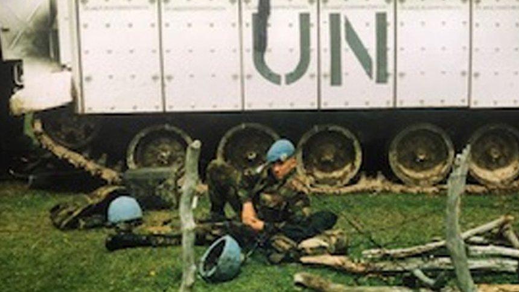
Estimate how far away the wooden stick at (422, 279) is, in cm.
614.5
